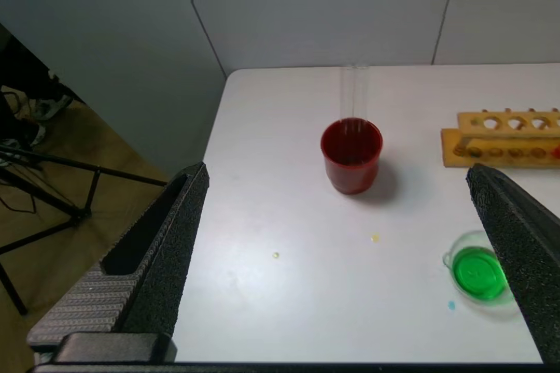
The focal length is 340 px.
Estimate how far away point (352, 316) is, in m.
0.426
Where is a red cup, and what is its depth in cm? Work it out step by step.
Location: (351, 140)
Edges: (351, 117), (351, 194)
Size in the image = 194 - 117 = 77 px
Real size: about 10.8 cm
Distance = focal length * real size / size in the image = 340 * 10.8 / 77 = 47.7 cm
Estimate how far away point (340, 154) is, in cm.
51.7
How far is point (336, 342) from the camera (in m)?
0.413
